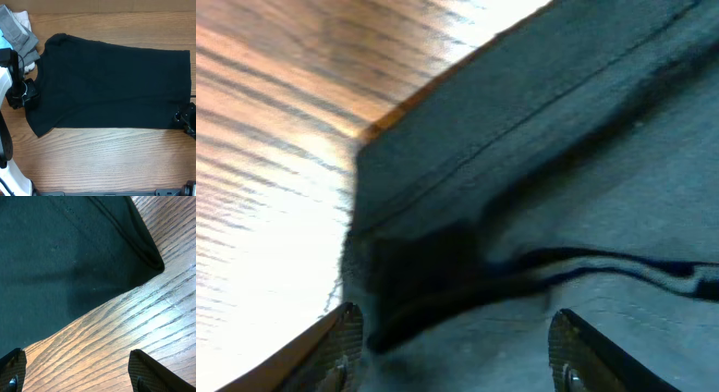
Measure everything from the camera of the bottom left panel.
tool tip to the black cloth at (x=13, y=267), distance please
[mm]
94
